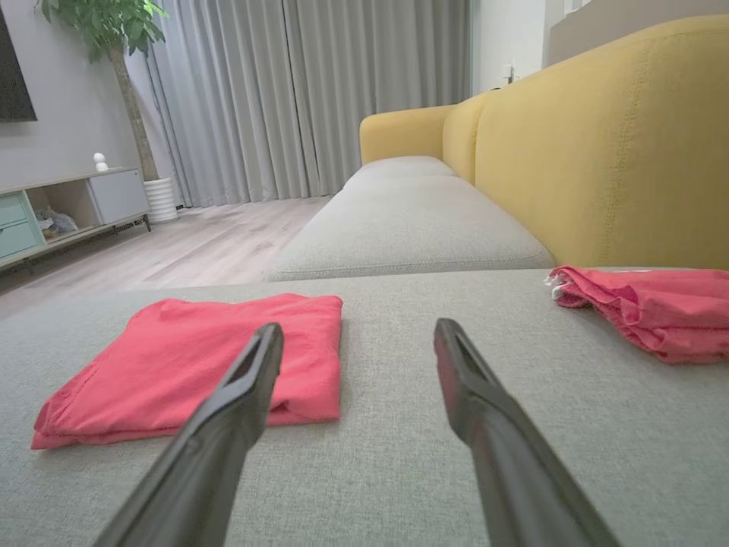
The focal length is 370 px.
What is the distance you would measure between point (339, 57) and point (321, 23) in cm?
30.1

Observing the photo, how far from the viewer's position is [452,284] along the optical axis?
449mm

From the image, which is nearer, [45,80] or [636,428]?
[636,428]

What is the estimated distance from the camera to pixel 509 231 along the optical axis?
29.50 inches

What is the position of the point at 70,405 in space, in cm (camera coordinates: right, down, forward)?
(-20.9, 9.3, 24.9)

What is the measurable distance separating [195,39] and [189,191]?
1.386 meters

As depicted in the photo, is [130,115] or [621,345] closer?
[621,345]

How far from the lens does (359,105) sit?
11.651 feet

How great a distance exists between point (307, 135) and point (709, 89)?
3.497 m

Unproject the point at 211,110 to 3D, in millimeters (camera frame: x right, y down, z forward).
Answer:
(-1470, -1561, 3667)

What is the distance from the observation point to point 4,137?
2.159 m

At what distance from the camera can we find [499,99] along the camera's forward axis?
1.269 m

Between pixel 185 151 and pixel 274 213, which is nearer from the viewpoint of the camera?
pixel 274 213

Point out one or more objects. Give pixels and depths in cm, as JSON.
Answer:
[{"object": "plant", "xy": [103, 23], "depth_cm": 272.4}]

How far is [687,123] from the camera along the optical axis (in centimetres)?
51.6

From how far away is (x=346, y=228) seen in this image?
832 millimetres

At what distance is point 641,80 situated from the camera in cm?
52.8

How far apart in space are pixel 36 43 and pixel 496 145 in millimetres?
3043
